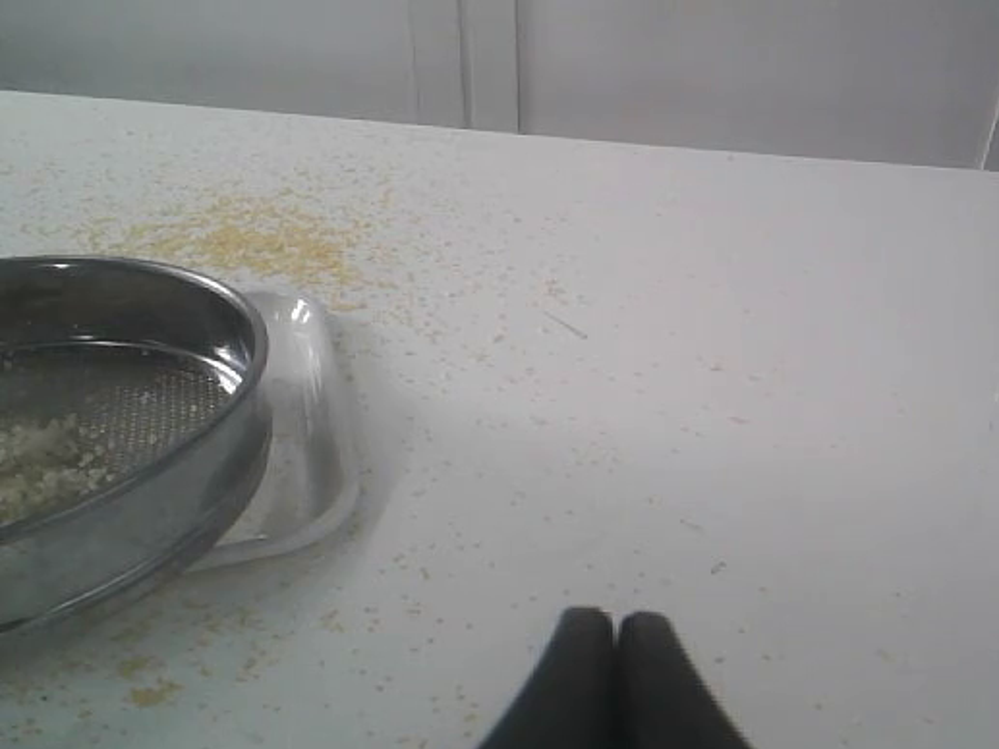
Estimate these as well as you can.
[request] Which side would I find the white tray at column 306, row 493 on relative to my fingers, left or right?
[reply] left
[request] How far to go forward till I'm level with the white tray at column 306, row 493? In centimeters, please. A rough figure will do.
[reply] about 25cm
